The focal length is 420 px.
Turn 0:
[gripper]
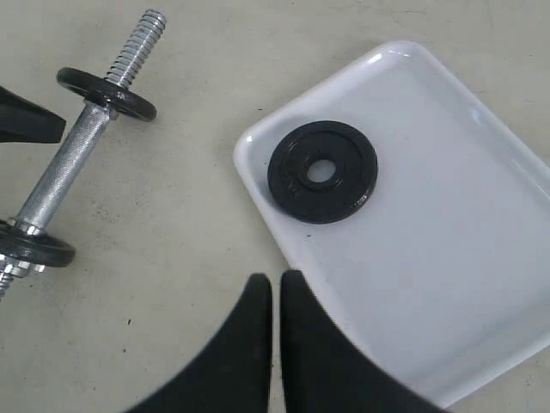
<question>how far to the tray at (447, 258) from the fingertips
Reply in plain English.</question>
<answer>Something like 22.9 centimetres.</answer>
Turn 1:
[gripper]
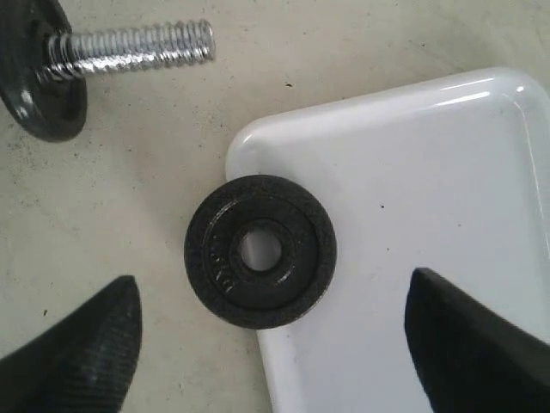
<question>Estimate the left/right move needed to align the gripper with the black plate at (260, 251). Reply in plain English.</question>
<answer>It comes to 0.6 centimetres to the left.</answer>
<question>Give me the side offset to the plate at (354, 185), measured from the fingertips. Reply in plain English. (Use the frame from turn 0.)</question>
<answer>About 6.7 centimetres to the right, I think.</answer>
